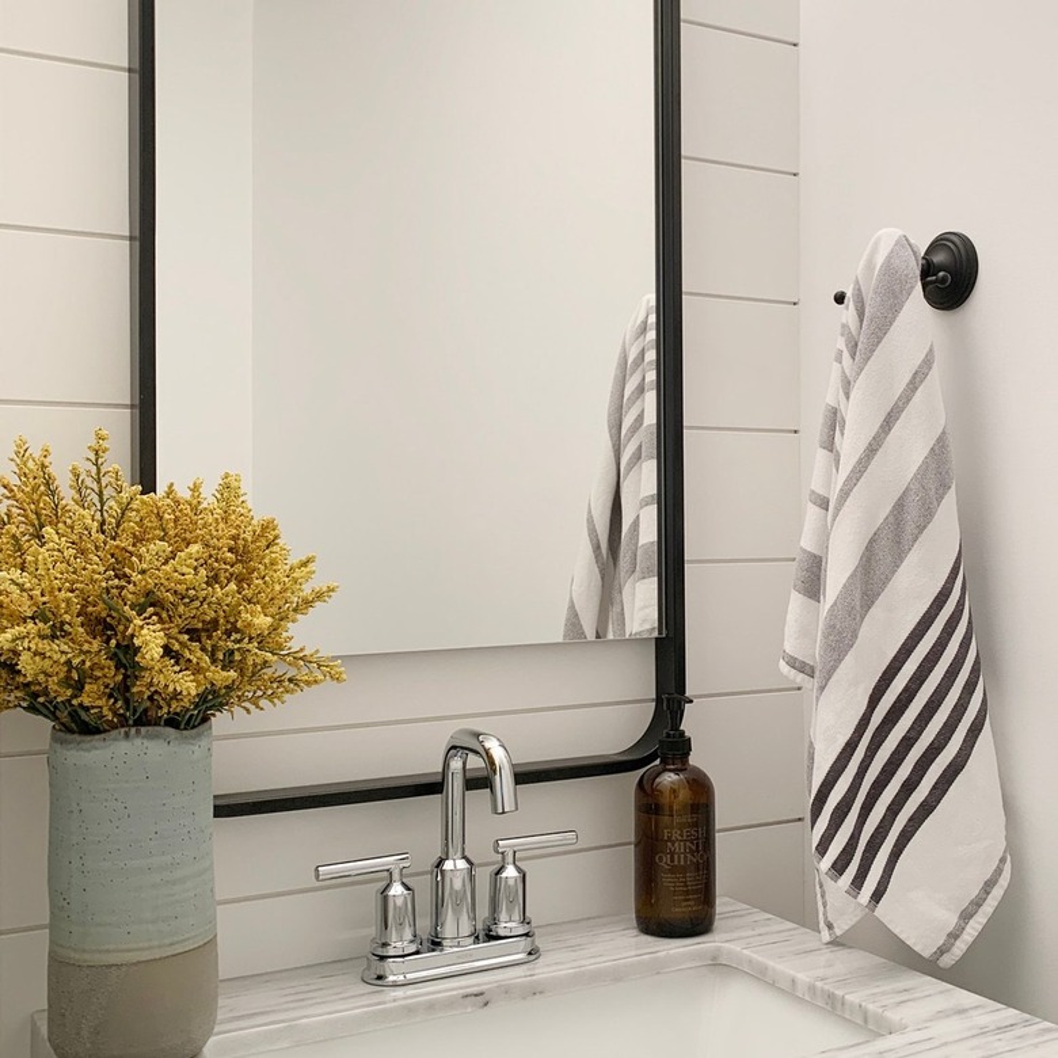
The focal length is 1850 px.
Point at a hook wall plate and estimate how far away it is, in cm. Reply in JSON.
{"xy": [954, 266], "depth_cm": 156.5}
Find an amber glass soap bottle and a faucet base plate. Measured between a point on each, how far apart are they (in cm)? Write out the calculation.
Amber glass soap bottle: pixel (676, 838), depth ≈ 158.4 cm
Faucet base plate: pixel (449, 961), depth ≈ 151.6 cm
Offset in the image plane ≈ 21.0 cm
Depth offset = 158.4 - 151.6 = 6.8 cm
Straight-line distance = sqrt(offset in the image plane^2 + depth offset^2) = sqrt(21.0^2 + 6.8^2) = 22.1 cm
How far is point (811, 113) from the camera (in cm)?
176.3
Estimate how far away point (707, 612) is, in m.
1.730
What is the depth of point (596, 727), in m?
1.678
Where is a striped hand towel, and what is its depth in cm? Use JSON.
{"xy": [894, 642], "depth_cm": 152.9}
